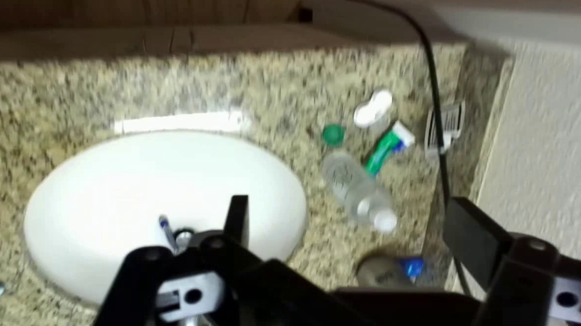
Query: Compute the norm of the vector from the green tube at (383,148) to the razor at (165,230). Report lengths in millimetres. Leave out the unit.
Result: 371
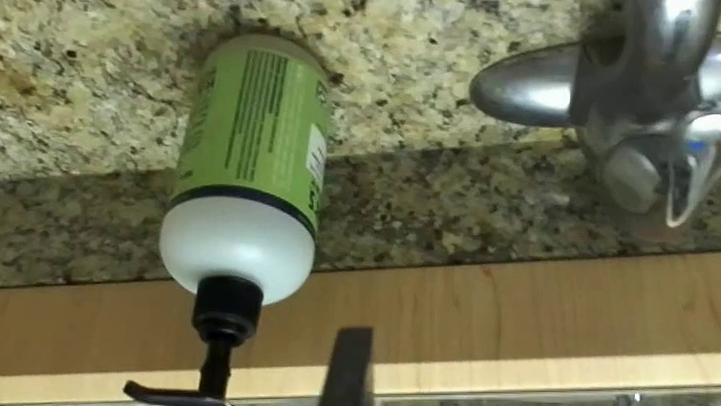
Query: Compute the norm of the vector from the green soap bottle at (253,134) to the faucet handle at (706,155). Report lengths in millimetres. Leave out the unit.
Result: 196
